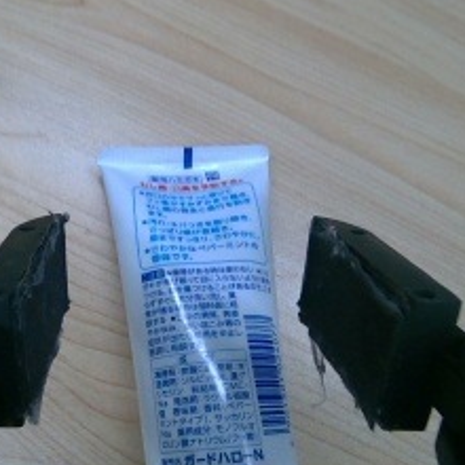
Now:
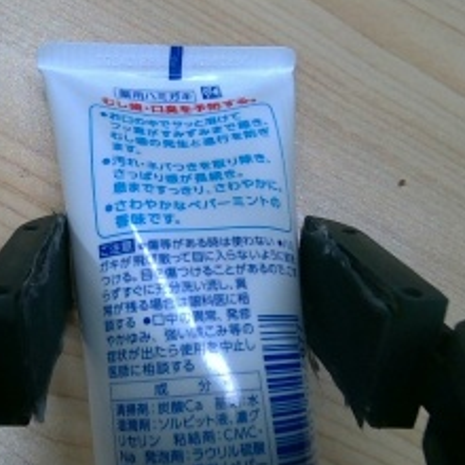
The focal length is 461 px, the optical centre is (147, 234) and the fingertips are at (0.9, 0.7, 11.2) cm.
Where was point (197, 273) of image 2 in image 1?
[204, 289]
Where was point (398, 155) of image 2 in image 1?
[347, 215]
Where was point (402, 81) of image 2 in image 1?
[347, 164]
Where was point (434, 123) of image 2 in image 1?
[372, 192]
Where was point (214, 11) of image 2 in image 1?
[214, 123]
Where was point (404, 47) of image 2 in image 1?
[347, 141]
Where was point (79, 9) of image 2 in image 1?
[123, 124]
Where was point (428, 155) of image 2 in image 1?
[369, 214]
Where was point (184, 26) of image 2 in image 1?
[194, 133]
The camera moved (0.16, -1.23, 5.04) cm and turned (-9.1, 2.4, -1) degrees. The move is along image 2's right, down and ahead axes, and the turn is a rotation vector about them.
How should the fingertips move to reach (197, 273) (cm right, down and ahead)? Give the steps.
Same point in image 1: (204, 289)
Lens distortion: small
Corrected for the turn = (204, 289) rotated by (9.1, -2.4, 1) degrees = (184, 216)
Shift in y = 216 − 273 = -57 px
Pixels from centre = 216 − 234 = -18 px
Depth = (focal length × move down − pixels from centre × move ahead) ÷ shift = (461 × (-1.23) − (-18) × 5.04) ÷ (-57) = (-567.03 − (-90.72)) ÷ (-57) = -476.31 ÷ (-57) = 8.4 cm
Right of the camera = (x − centre x) × depth ÷ focal length = (197 − 147) × 8.4 ÷ 461 = 0.9 cm
Down from the camera = (y − centre y) × depth ÷ focal length = (273 − 234) × 8.4 ÷ 461 = 0.7 cm
From the fingertips = (right, down, depth) − fingertips = (0.9, 0.7, 8.4) − (0.9, 0.7, 11.2) = (0.0, 0.0, -2.8) cm
Is that point where the fingertips would close? maybe
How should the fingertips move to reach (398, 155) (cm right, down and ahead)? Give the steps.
Same point in image 1: (347, 215)
Lens distortion: small
Corrected for the turn = (347, 215) rotated by (9.1, -2.4, 1) degrees = (329, 145)
Shift in x = 329 − 398 = -69 px
Pixels from centre = 329 − 147 = 182 px
Depth = (focal length × move right − pixels from centre × move ahead) ÷ shift = (461 × 0.16 − 182 × 5.04) ÷ (-69) = (73.76 − 917.28) ÷ (-69) = -843.52 ÷ (-69) = 12.2 cm
Right of the camera = (x − centre x) × depth ÷ focal length = (398 − 147) × 12.2 ÷ 461 = 6.6 cm
Down from the camera = (y − centre y) × depth ÷ focal length = (155 − 234) × 12.2 ÷ 461 = -2.1 cm
From the fingertips = (right, down, depth) − fingertips = (6.6, -2.1, 12.2) − (0.9, 0.7, 11.2) = (5.7, -2.8, 1.0) cm
Is that point where the fingertips would close? no
